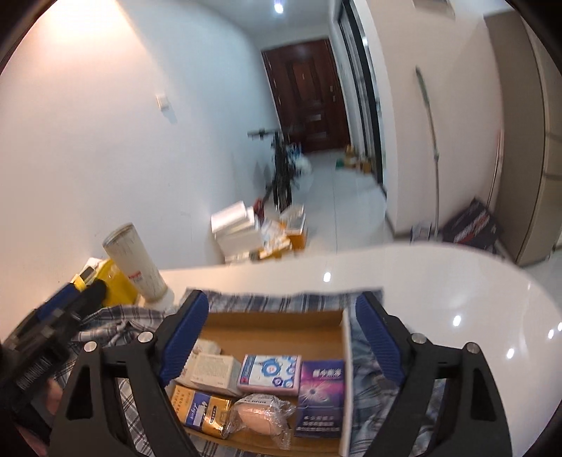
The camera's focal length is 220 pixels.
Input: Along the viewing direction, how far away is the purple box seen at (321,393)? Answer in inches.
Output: around 7.3 in
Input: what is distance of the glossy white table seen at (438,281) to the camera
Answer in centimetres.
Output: around 28.9 cm
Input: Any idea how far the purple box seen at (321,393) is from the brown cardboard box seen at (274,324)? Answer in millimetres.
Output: around 124 mm
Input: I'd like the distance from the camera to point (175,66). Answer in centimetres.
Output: around 97.9 cm
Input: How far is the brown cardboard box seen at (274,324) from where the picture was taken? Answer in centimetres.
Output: around 28.8 cm
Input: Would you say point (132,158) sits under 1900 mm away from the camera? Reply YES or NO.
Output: YES
